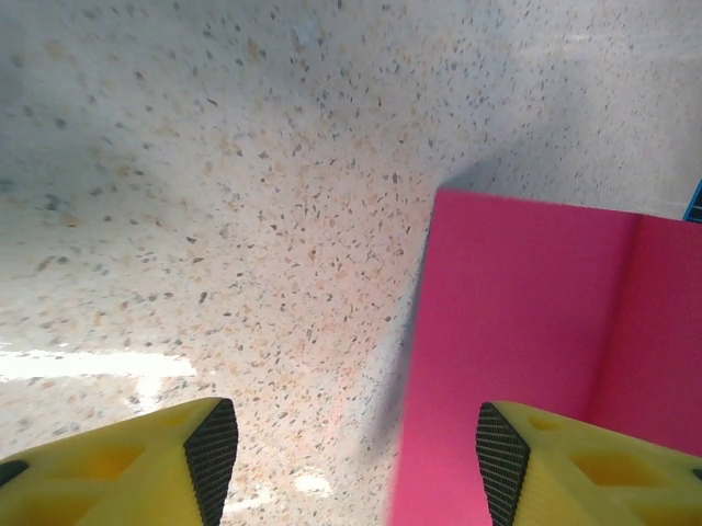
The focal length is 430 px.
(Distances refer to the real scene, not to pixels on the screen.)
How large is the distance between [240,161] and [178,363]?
0.075 m

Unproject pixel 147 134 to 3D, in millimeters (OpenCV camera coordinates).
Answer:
(-58, -37, 121)

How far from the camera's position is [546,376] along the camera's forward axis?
0.194 m

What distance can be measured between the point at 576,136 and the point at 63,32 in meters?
0.300

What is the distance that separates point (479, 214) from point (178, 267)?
138 mm

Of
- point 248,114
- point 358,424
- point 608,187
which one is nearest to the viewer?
point 248,114

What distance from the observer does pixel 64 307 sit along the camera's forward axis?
12.2 cm

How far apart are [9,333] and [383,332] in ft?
0.514

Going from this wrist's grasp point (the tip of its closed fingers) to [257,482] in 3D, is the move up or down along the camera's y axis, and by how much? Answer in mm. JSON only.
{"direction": "down", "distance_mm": 70}

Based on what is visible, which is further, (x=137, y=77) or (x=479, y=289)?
(x=479, y=289)

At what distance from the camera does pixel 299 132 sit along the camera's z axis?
15.3 centimetres

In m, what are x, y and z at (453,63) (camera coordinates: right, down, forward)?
(0.046, -0.090, 0.192)

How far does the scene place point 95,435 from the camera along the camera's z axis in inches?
2.80

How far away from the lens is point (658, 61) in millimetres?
347

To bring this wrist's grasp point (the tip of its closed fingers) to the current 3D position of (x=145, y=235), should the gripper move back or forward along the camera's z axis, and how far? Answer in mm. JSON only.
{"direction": "forward", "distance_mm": 37}

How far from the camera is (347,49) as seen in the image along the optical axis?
15.4 cm

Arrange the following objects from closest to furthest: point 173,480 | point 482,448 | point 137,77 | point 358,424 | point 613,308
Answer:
point 173,480 → point 482,448 → point 137,77 → point 613,308 → point 358,424

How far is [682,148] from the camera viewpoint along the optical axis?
1.566ft

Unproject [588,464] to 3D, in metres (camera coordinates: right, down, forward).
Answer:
(0.039, 0.033, 0.069)

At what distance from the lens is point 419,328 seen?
22.9cm

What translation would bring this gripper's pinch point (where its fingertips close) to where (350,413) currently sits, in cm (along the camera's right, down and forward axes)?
(-0.2, 4.7, 13.7)

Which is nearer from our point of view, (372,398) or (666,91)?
(372,398)

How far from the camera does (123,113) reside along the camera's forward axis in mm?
116

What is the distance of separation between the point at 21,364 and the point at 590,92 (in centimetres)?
34.0

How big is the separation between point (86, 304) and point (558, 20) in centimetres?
26.7

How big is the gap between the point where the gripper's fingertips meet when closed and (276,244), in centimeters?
8.6

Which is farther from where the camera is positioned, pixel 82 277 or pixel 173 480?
pixel 82 277
